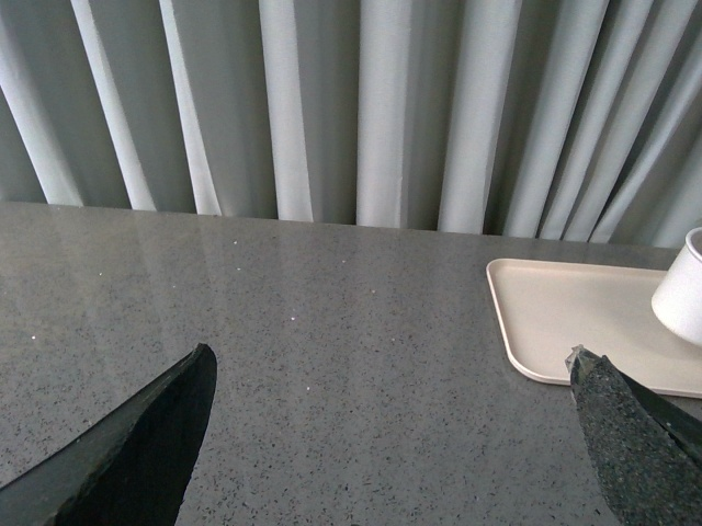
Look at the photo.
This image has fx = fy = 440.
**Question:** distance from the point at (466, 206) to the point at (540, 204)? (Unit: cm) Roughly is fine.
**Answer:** ~11 centimetres

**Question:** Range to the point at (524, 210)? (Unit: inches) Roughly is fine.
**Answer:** ~26 inches

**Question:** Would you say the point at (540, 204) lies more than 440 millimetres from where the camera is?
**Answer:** Yes

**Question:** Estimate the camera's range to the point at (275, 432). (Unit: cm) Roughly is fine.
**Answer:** ~36 centimetres

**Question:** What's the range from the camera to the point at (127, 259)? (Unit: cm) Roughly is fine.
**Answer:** ~61 centimetres

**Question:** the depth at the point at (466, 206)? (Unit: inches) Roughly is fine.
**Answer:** ~26 inches

